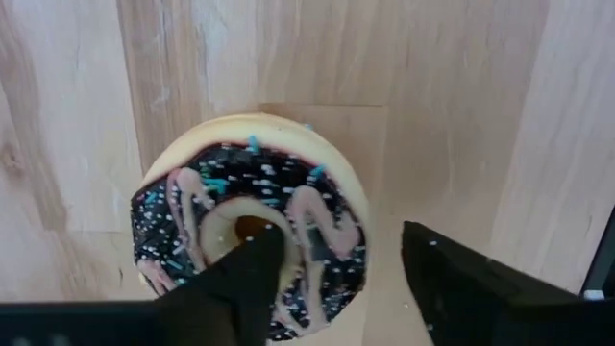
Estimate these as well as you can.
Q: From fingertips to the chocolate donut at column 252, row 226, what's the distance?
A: 3.0 centimeters.
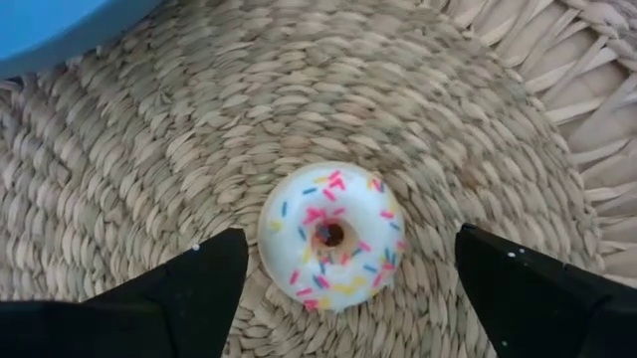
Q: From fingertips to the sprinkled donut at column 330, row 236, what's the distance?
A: 0.7 centimeters.
